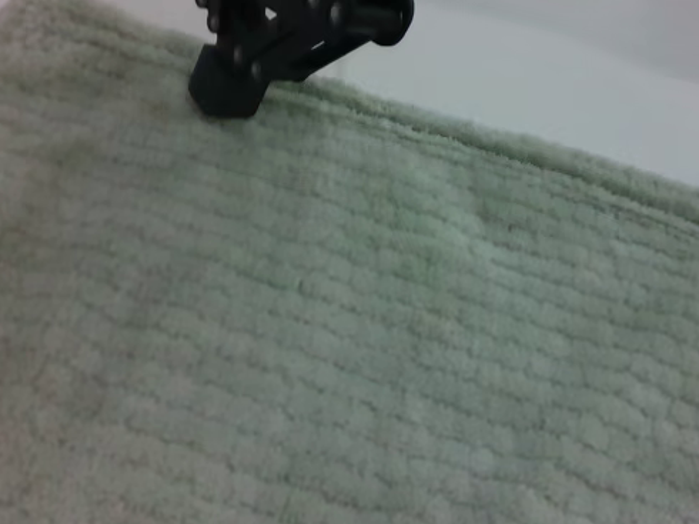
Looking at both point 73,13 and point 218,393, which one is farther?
point 73,13

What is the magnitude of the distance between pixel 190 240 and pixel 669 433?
0.137m

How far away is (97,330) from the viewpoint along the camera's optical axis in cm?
21.9

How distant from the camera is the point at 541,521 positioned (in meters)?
0.203

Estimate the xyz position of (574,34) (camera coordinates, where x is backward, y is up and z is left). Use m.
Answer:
(-0.336, 0.089, -0.088)

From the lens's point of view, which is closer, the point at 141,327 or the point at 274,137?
the point at 141,327

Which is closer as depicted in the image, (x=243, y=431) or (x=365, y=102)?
(x=243, y=431)

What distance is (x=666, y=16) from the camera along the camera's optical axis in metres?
0.355

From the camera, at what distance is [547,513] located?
205 millimetres

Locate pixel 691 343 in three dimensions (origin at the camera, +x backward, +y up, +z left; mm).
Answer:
(-243, -23, -96)

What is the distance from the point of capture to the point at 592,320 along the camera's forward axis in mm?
243

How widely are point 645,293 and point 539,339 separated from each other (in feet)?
0.130

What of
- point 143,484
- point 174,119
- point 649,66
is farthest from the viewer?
point 649,66

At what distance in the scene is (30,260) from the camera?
230 mm

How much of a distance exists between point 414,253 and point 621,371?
65mm

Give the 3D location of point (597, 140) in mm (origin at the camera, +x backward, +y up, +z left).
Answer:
(-297, 42, -85)

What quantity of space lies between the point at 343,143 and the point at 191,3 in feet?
0.286

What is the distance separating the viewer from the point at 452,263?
25.0cm

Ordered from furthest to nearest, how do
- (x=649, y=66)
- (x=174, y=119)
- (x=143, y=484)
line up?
1. (x=649, y=66)
2. (x=174, y=119)
3. (x=143, y=484)

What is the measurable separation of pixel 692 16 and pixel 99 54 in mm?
239

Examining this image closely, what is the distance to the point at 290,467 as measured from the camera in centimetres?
20.3

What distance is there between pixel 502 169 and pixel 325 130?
0.058m

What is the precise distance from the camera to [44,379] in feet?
0.687
